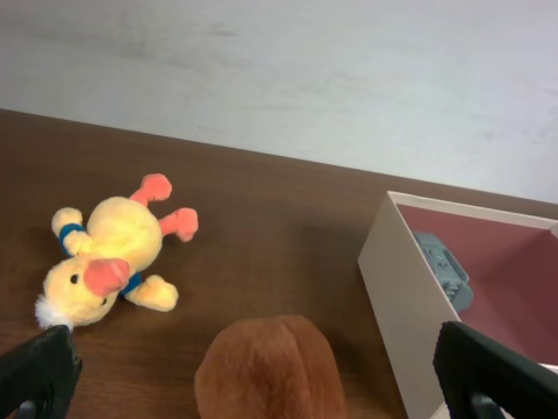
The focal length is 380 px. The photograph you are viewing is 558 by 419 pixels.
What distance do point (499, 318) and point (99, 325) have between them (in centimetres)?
38.0

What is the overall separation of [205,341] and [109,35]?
0.459 metres

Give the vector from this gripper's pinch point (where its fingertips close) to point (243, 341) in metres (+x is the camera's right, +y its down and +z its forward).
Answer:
(-0.014, 0.037, 0.108)

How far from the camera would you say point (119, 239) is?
0.942 feet

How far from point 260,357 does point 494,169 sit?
63.7 centimetres

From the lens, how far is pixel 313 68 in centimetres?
56.7

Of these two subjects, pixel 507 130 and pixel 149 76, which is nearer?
pixel 149 76

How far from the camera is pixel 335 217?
1.644ft

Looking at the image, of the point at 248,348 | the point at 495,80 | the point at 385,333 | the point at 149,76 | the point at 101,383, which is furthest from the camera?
the point at 495,80

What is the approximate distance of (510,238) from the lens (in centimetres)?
40.8

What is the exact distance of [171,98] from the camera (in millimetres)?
574

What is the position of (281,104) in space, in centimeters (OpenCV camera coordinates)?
(0.4, -16.4, 59.2)

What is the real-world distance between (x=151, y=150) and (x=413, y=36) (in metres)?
0.415

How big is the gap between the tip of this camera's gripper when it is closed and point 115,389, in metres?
0.198

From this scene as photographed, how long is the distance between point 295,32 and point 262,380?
489mm

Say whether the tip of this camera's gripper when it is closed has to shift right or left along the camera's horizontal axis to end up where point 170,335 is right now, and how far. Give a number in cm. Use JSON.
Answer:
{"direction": "left", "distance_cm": 7.8}

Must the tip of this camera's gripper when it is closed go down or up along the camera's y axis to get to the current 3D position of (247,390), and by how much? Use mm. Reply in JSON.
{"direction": "down", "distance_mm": 58}

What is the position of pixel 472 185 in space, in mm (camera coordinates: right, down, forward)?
(346, -43, 691)

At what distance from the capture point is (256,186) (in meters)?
0.523

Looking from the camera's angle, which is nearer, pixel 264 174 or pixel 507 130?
pixel 264 174

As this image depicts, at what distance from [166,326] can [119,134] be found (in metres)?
0.380

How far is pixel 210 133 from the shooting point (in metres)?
0.607

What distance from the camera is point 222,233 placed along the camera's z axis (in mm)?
416

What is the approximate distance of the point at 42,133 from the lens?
0.518m

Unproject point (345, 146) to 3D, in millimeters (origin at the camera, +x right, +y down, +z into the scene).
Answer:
(110, -106, 636)

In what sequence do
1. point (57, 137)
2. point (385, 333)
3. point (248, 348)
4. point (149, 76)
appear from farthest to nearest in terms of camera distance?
point (149, 76) → point (57, 137) → point (385, 333) → point (248, 348)

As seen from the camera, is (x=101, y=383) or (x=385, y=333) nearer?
(x=101, y=383)
